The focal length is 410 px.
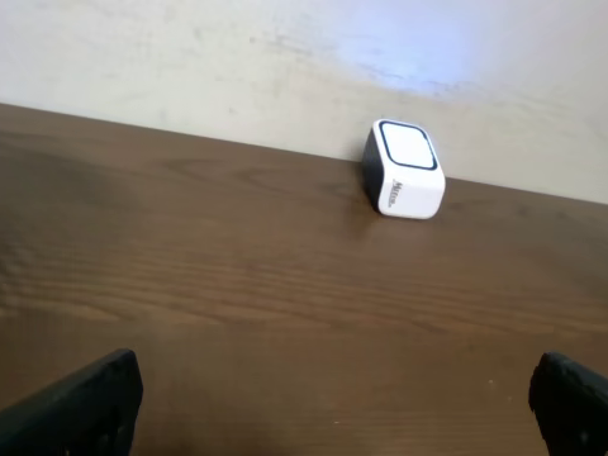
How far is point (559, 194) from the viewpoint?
2.326 feet

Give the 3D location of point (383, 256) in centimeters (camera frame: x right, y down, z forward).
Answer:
(8.6, 3.1, 44.1)

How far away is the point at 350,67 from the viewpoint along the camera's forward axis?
0.550 m

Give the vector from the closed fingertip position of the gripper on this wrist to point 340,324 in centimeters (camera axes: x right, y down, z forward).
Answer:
(2.5, 4.7, 24.8)

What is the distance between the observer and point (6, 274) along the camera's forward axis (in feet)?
1.019

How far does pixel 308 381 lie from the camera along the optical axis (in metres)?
0.291

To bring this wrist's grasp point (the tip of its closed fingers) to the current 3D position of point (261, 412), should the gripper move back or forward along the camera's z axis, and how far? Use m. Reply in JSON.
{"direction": "forward", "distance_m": 0.170}

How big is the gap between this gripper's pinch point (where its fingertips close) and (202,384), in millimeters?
203

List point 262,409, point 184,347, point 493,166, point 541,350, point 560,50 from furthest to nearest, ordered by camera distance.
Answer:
1. point 493,166
2. point 560,50
3. point 541,350
4. point 184,347
5. point 262,409

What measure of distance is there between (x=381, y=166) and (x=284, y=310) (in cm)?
23.6

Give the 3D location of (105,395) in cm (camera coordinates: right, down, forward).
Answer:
(-4.0, 3.4, 8.6)

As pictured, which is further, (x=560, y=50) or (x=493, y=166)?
(x=493, y=166)

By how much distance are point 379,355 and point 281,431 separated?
0.340ft

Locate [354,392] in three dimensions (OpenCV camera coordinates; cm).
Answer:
(3.6, 11.8, 29.2)

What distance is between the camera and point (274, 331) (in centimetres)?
32.2

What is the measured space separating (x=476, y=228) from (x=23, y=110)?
594 mm

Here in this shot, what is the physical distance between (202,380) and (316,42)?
43.1 centimetres

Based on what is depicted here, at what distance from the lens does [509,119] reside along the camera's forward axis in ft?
2.025

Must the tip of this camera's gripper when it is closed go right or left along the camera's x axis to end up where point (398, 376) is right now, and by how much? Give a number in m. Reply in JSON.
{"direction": "right", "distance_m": 0.067}

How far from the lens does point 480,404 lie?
1.005ft

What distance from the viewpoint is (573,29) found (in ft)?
1.816

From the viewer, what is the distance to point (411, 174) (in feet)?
1.595

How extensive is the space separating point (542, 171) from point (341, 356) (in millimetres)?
563

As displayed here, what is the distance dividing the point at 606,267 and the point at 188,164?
1.895ft

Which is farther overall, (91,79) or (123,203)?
(91,79)

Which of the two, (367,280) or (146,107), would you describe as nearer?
(367,280)

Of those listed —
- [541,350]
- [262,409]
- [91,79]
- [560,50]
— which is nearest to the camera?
[262,409]
